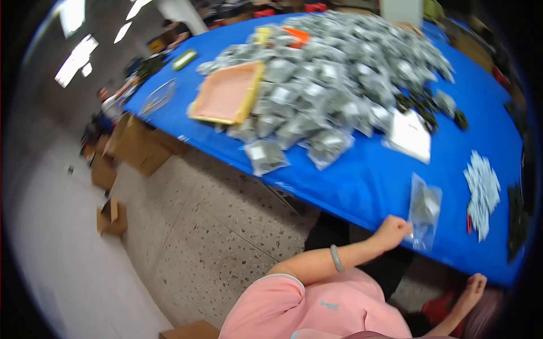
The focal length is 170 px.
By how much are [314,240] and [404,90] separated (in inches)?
27.32

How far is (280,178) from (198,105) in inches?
22.18

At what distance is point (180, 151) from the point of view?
170.0cm

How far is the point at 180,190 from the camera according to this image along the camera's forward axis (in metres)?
1.661

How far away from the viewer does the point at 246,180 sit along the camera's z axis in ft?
4.683

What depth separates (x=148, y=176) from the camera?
2.015 meters

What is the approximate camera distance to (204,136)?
27.04 inches

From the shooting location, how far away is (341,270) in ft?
1.005

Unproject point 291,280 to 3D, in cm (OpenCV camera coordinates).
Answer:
(3.6, 18.3, 24.8)

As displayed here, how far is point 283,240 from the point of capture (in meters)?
1.134

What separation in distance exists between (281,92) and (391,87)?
381 millimetres

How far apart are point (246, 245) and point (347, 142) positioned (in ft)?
3.499

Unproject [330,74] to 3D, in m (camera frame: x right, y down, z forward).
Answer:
(0.175, -0.285, 0.427)

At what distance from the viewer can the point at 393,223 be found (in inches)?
11.70

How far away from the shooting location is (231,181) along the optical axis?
4.867ft

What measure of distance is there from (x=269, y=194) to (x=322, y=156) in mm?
929

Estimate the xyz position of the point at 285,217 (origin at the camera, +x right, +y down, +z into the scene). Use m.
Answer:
(0.104, 0.319, 1.193)

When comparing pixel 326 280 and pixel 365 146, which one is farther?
pixel 365 146

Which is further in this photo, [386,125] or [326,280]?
[386,125]

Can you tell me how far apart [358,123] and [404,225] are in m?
0.304
